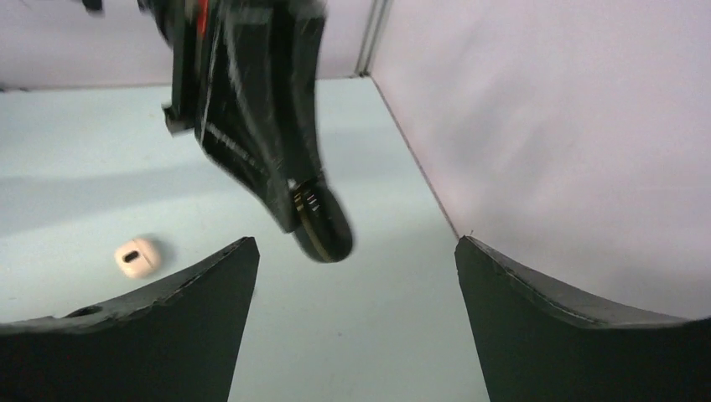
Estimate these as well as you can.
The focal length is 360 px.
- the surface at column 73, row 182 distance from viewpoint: 52.5 cm
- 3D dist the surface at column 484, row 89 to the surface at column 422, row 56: 16.9 cm
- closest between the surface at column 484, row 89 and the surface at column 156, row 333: The surface at column 156, row 333
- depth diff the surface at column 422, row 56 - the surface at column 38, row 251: 19.0 cm
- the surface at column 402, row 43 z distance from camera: 70.8 cm
